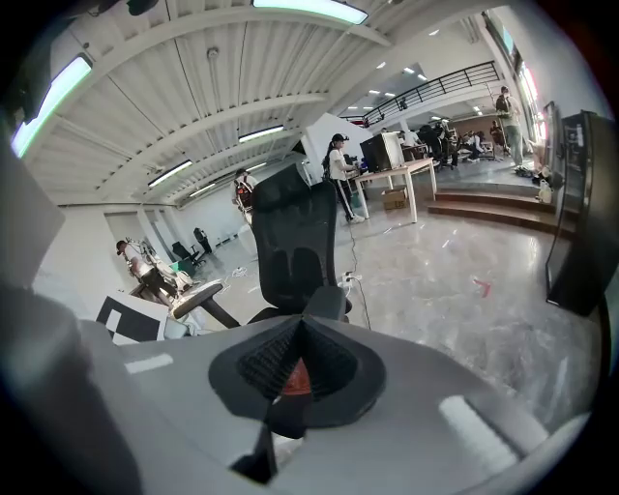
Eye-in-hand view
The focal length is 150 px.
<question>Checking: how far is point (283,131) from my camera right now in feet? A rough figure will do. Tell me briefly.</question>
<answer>Point (283,131) lies at roughly 14 feet from the camera.</answer>
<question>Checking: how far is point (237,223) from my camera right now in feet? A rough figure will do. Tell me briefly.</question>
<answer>Point (237,223) lies at roughly 18 feet from the camera.</answer>
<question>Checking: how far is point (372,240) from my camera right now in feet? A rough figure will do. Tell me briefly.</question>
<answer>Point (372,240) lies at roughly 6 feet from the camera.</answer>
